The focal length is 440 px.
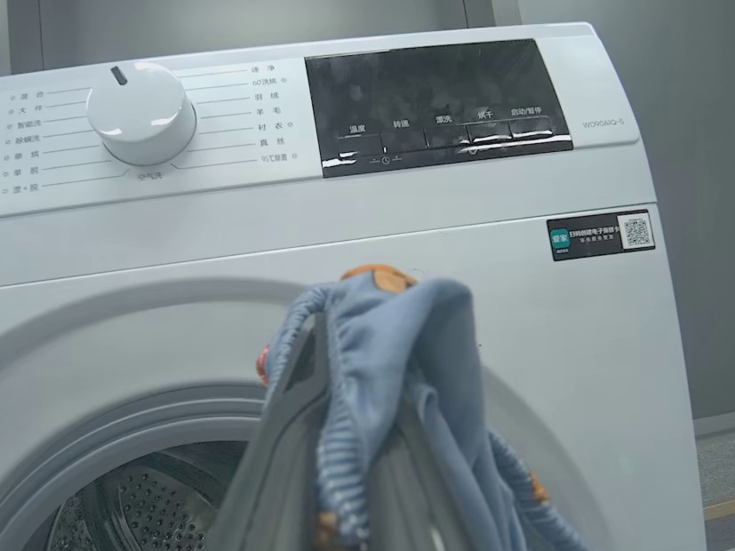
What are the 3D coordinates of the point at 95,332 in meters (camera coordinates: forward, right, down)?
(0.236, -0.150, 0.032)

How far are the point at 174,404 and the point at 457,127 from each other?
0.227 m

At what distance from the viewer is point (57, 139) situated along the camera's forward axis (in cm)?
24.2

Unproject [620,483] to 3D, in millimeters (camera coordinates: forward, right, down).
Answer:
(241, 140, 115)

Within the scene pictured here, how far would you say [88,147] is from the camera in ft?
0.798

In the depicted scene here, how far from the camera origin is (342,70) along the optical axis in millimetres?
265

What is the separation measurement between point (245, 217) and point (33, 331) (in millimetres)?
128

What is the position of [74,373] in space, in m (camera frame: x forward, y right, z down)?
(0.235, -0.163, 0.055)

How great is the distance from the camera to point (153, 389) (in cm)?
24.0

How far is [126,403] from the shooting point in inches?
9.39

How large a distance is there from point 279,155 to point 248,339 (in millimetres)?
107

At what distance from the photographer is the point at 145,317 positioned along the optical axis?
23.8cm

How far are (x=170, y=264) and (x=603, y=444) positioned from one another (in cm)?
25.5

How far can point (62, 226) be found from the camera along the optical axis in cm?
22.7

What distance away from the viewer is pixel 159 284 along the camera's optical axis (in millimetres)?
229

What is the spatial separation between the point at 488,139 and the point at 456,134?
0.019 meters

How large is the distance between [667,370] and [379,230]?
181mm

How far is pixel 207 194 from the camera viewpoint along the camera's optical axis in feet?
0.792
